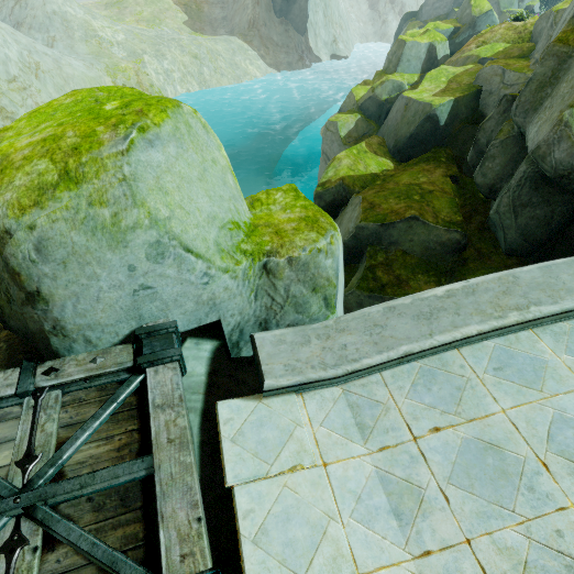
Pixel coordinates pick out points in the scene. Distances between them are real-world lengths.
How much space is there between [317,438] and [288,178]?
31.0 meters

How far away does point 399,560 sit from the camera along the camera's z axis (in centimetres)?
264

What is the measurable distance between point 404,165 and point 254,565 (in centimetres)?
1690

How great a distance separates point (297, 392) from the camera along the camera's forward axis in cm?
370

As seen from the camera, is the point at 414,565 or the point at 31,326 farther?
the point at 31,326

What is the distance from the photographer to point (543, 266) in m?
4.30

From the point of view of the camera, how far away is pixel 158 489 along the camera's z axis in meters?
2.74

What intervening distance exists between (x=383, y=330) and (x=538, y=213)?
28.7 feet

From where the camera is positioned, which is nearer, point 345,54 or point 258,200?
point 258,200

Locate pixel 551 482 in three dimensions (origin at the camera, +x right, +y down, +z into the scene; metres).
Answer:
(2.21, 1.64, 2.88)

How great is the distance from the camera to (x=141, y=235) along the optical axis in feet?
11.7

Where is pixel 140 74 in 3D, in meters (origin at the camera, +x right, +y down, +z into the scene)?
(-14.89, -21.43, 36.82)

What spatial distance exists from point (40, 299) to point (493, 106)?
20.1 m

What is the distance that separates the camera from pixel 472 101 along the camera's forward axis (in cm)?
1743

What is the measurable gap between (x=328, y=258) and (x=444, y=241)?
8.83 m

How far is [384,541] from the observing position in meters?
2.73

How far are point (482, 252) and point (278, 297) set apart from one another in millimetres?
10036

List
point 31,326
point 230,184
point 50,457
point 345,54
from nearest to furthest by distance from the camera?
point 50,457, point 31,326, point 230,184, point 345,54

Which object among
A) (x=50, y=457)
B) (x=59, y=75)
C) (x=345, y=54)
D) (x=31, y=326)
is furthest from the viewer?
(x=345, y=54)

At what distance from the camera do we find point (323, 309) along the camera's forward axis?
16.1 feet

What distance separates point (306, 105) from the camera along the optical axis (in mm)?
51511

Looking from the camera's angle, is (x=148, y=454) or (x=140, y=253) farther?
(x=140, y=253)

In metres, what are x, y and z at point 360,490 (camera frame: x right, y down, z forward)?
(0.65, 1.81, 3.01)
